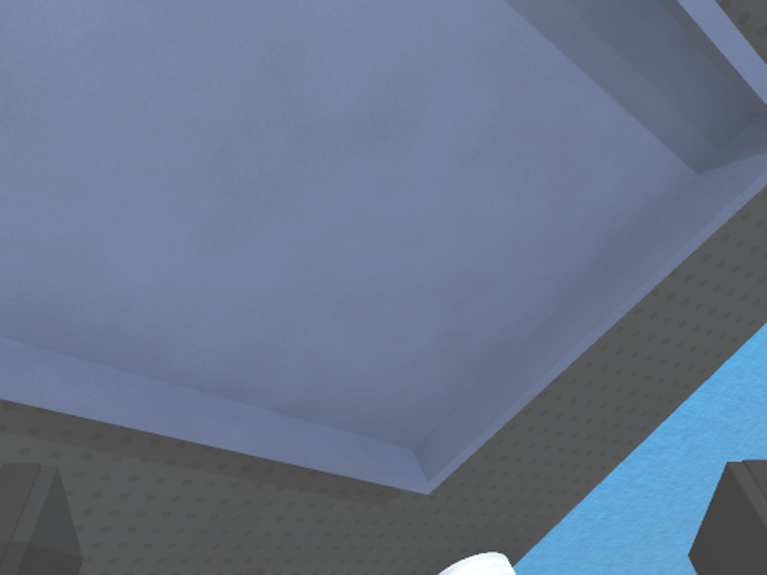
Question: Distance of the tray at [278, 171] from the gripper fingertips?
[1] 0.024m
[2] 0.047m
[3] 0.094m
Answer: [3] 0.094m

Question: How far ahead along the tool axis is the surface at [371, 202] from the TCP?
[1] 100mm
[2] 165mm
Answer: [1] 100mm

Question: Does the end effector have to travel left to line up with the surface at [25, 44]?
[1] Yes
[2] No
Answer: [1] Yes

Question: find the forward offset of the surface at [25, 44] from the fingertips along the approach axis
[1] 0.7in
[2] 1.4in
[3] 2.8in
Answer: [3] 2.8in

